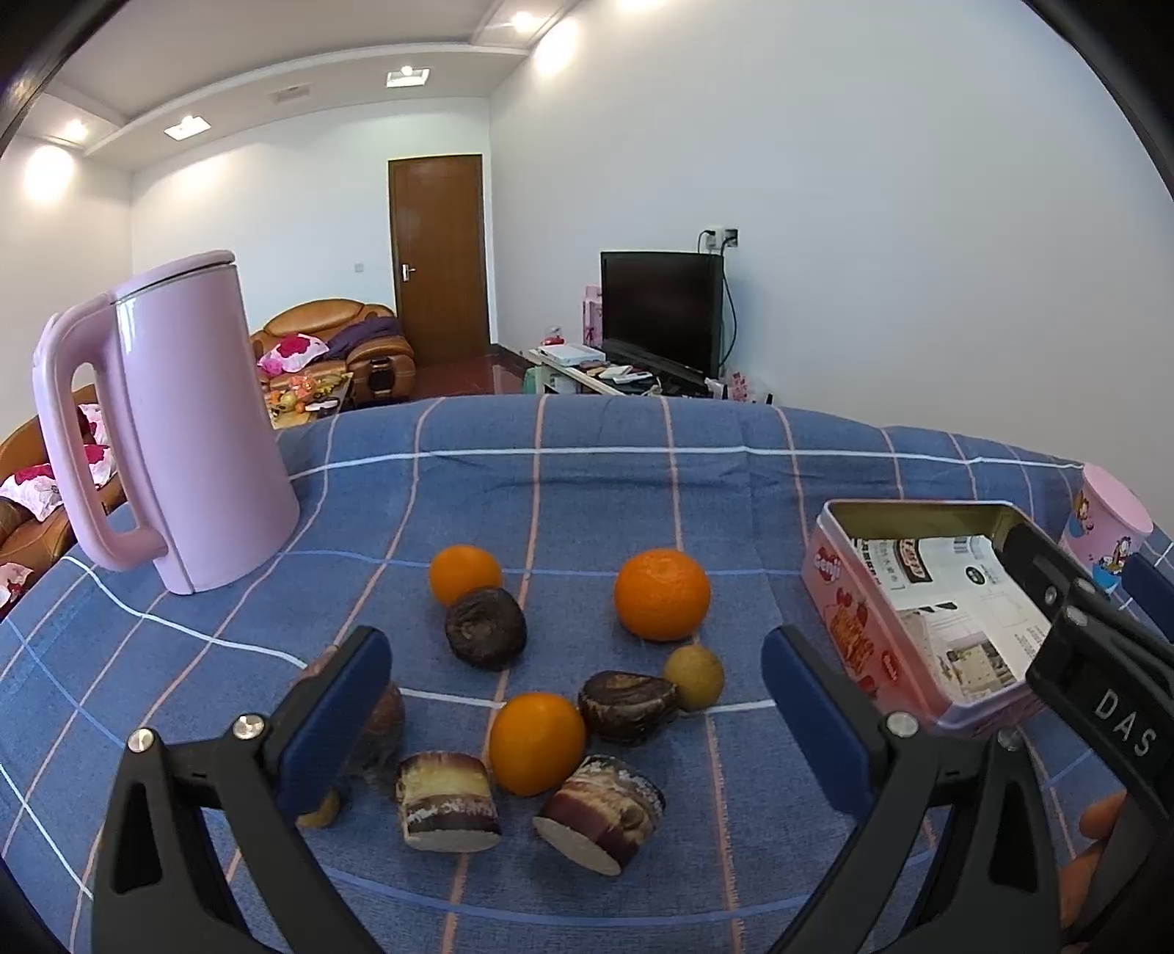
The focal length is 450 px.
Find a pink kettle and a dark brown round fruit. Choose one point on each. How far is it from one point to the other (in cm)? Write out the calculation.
Pink kettle: at (213, 425), depth ≈ 21.2 cm
Dark brown round fruit: at (486, 621), depth ≈ 19.3 cm
Offset in the image plane ≈ 21.3 cm
Depth offset = 21.2 - 19.3 = 1.9 cm
Distance = sqrt(offset in the image plane^2 + depth offset^2) = sqrt(21.3^2 + 1.9^2) = 21.4 cm
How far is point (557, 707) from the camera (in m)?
0.15
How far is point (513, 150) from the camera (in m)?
2.84
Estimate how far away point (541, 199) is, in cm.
263.4
